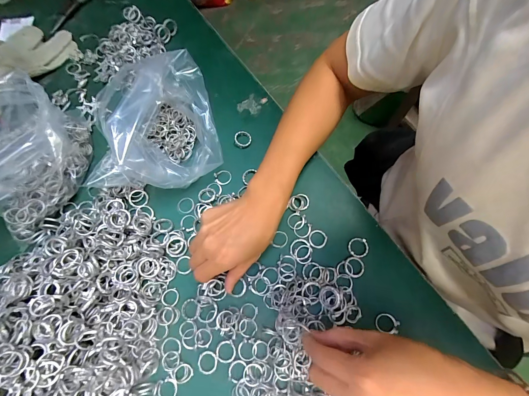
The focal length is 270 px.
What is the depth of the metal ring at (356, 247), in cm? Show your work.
Edges: (347, 247), (369, 247)
Real size: about 2.6 cm
Apparent size = 369 - 347 = 22 px
Distance from the camera = focal length * real size / apparent size = 270 * 2.6 / 22 = 31.9 cm
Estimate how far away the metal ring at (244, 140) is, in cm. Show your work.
Edges: (233, 139), (252, 139)
Real size: about 2.6 cm
Apparent size = 252 - 233 = 19 px
Distance from the camera = focal length * real size / apparent size = 270 * 2.6 / 19 = 36.9 cm
